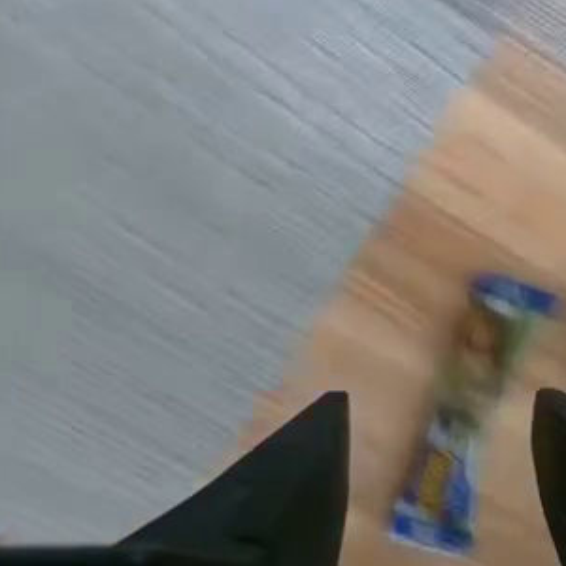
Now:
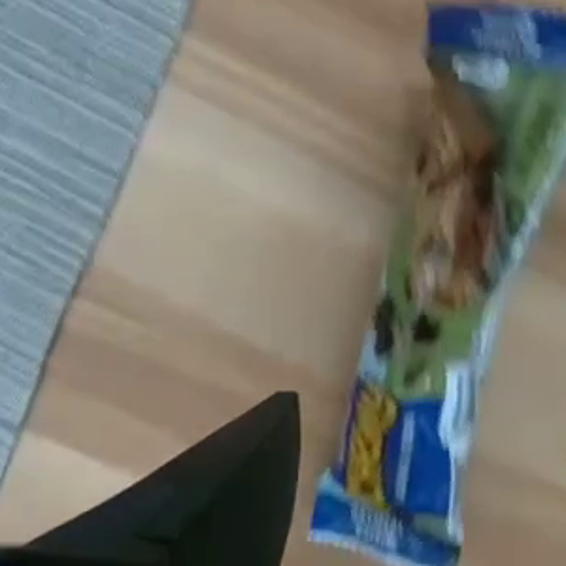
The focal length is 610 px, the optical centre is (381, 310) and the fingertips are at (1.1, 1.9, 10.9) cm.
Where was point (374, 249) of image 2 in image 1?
[435, 379]
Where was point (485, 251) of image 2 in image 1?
[497, 388]
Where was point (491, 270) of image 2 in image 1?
[497, 396]
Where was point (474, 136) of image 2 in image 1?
[495, 335]
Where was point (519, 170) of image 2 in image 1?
[511, 351]
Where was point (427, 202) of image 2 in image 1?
[473, 361]
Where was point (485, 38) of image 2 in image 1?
[500, 292]
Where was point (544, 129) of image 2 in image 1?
[523, 335]
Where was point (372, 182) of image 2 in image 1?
[436, 346]
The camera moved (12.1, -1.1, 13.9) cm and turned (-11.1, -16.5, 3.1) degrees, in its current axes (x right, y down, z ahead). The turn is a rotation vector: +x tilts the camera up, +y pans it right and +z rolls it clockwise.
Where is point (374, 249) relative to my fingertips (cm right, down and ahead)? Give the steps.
Match in image 1: (435, 379)
Lens distortion: small
With the camera's turn undone = (435, 379) rotated by (11.1, 16.5, -3.1) degrees = (623, 252)
Parallax in x = 623 - 374 = 249 px
Pixels from centre = 623 - 381 = 242 px
Depth = (focal length * move right - pixels from centre * move ahead) / parallax = (610 * 12.1 - 242 * 13.9) / 249 = (7381 - 3363.8) / 249 = 4017.2 / 249 = 16.1 cm
Right of the camera = (x - centre x) * depth / focal length = (374 - 381) * 16.1 / 610 = -0.2 cm
Down from the camera = (y - centre y) * depth / focal length = (249 - 310) * 16.1 / 610 = -1.6 cm
Offset = (right, down, depth) - fingertips = (-0.2, -1.6, 16.1) - (1.1, 1.9, 10.9) = (-1.3, -3.5, 5.2) cm
Is that point where the fingertips would close? no
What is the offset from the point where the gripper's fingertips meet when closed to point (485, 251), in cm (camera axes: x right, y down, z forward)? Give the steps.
Match in image 1: (497, 388)
Lens distortion: small
With the camera's turn undone = (497, 388) rotated by (11.1, 16.5, -3.1) degrees = (696, 258)
Parallax in x = 696 - 485 = 211 px
Pixels from centre = 696 - 381 = 315 px
Depth = (focal length * move right - pixels from centre * move ahead) / parallax = (610 * 12.1 - 315 * 13.9) / 211 = (7381 - 4378.5) / 211 = 3002.5 / 211 = 14.2 cm
Right of the camera = (x - centre x) * depth / focal length = (485 - 381) * 14.2 / 610 = 2.4 cm
Down from the camera = (y - centre y) * depth / focal length = (251 - 310) * 14.2 / 610 = -1.4 cm
Offset = (right, down, depth) - fingertips = (2.4, -1.4, 14.2) - (1.1, 1.9, 10.9) = (1.3, -3.3, 3.3) cm
Is that point where the fingertips would close? no
